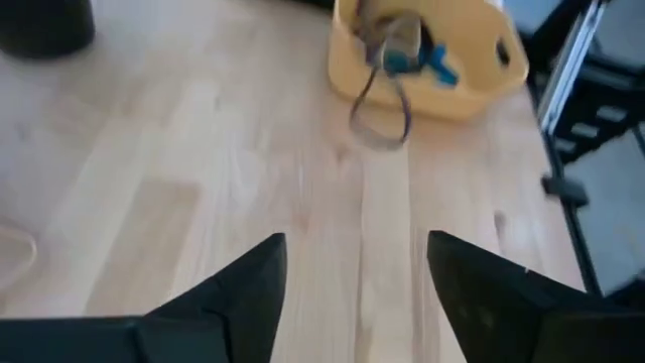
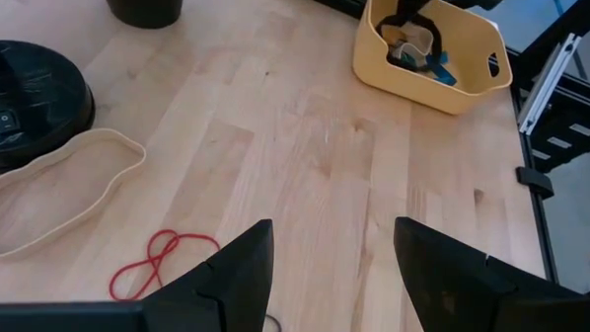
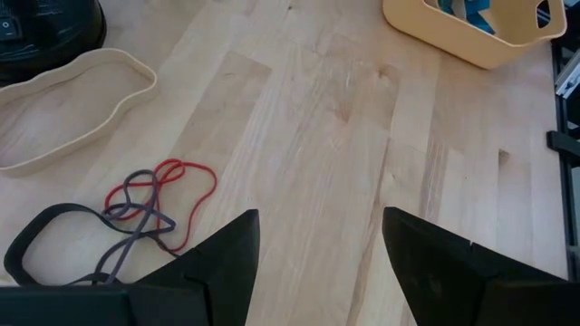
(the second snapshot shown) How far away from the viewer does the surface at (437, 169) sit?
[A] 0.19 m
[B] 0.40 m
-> B
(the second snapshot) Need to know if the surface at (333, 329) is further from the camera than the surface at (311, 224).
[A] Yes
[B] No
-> B
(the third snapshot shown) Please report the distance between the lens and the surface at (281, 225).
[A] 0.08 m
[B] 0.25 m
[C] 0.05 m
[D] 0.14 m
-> B
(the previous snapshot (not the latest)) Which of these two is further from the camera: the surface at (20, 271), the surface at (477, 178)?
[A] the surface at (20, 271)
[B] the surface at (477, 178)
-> B
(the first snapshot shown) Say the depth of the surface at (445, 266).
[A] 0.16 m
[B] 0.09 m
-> B
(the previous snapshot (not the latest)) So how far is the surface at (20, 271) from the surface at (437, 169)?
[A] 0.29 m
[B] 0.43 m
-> B
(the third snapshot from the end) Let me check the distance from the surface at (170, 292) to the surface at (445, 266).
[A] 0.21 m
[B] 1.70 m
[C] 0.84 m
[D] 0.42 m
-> A
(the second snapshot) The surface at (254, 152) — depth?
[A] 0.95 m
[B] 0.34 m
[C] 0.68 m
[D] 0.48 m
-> B
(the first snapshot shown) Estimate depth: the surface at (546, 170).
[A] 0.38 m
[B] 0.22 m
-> A
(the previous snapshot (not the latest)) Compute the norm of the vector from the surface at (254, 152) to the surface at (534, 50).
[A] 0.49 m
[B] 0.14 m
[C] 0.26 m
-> A
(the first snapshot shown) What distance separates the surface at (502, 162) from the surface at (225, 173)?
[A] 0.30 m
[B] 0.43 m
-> A
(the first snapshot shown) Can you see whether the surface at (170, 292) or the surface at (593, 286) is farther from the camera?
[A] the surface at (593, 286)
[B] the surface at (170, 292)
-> A
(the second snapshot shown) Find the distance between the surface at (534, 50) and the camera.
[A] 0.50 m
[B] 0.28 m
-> A
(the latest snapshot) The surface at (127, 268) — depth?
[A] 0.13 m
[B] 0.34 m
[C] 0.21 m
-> C
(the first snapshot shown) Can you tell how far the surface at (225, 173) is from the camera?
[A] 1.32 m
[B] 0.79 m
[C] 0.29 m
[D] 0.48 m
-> C
